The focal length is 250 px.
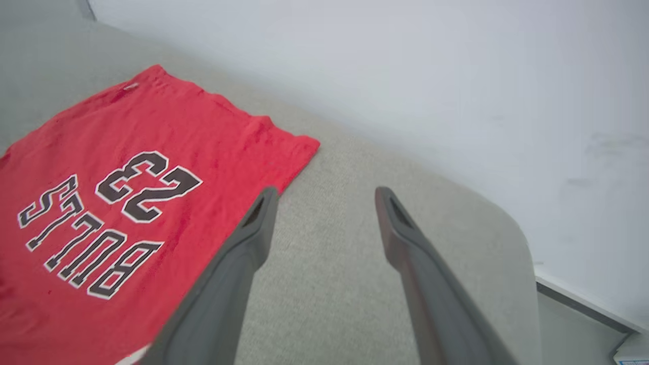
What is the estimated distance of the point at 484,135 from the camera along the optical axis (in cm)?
48.9

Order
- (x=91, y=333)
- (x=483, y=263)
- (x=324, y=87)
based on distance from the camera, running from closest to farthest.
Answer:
(x=91, y=333) < (x=483, y=263) < (x=324, y=87)

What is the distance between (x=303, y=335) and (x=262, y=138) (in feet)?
0.881

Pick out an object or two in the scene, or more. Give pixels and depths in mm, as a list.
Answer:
- garment (126, 202): 276 mm

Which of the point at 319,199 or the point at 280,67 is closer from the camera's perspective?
the point at 319,199

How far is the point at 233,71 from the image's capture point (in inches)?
26.29

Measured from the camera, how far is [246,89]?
479 millimetres

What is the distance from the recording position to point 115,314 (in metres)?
0.215

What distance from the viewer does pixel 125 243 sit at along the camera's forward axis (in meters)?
0.251

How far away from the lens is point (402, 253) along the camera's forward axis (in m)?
0.079

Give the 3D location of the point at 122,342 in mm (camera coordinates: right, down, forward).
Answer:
(-172, 140, 204)

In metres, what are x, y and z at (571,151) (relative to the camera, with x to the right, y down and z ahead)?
(0.456, -0.052, 0.436)

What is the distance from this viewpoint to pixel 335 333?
243mm

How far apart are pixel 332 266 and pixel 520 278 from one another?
27.5cm

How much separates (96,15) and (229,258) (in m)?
1.152

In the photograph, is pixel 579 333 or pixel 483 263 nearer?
pixel 483 263

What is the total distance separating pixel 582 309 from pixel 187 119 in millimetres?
1110

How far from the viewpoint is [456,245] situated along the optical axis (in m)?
0.338
